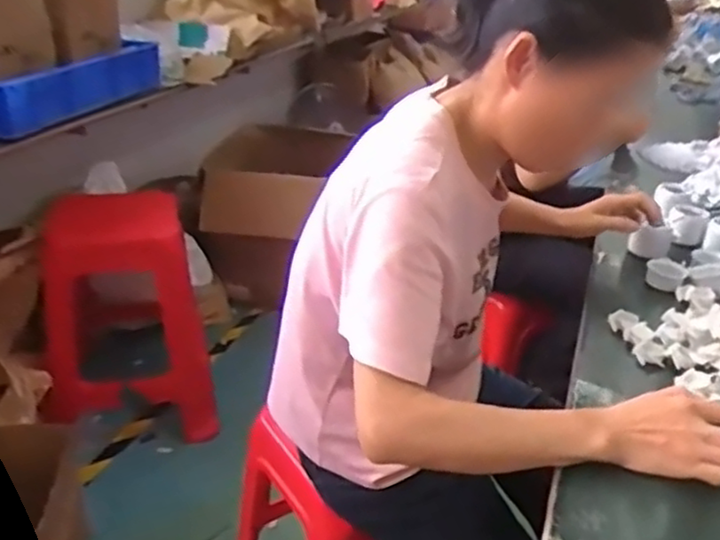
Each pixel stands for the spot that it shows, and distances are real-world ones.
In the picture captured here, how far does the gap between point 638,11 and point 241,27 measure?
5.762 feet

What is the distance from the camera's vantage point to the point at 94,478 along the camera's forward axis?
5.554 feet

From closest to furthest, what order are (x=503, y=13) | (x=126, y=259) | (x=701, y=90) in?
(x=503, y=13), (x=126, y=259), (x=701, y=90)

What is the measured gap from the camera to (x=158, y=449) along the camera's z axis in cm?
175.0

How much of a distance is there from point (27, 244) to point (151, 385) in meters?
0.46

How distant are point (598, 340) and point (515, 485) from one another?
0.24 meters

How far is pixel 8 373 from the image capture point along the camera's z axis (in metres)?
1.56

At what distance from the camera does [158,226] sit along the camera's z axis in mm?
1649

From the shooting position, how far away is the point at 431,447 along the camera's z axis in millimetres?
635

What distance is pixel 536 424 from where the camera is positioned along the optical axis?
64.3cm

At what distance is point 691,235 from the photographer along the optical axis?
106.9cm

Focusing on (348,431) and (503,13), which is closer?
(503,13)

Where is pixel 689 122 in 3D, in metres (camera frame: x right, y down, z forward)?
(0.981, -0.440, 2.064)

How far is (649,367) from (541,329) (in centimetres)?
75.3

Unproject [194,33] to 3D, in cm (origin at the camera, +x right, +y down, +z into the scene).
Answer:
(-53.8, -77.1, 226.1)

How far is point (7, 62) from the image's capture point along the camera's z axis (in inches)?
64.38

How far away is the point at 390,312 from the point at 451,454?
14.6 centimetres

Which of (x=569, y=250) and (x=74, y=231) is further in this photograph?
(x=74, y=231)

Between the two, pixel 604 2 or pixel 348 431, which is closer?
pixel 604 2

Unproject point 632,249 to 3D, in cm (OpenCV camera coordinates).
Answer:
(41.8, -3.2, 106.2)

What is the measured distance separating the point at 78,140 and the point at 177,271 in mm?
797

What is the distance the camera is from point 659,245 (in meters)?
1.06

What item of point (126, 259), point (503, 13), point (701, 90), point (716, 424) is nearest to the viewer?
point (716, 424)
